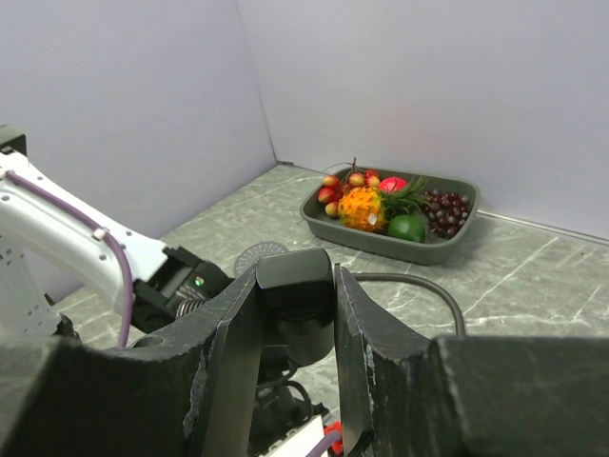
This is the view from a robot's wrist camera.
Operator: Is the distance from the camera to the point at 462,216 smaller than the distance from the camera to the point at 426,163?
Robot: Yes
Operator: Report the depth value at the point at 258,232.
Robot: ~89.8 centimeters
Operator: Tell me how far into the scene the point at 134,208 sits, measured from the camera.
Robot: ~92.0 centimeters
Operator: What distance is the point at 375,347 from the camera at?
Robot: ~7.1 centimeters
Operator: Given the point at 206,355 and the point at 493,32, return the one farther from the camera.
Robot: The point at 493,32
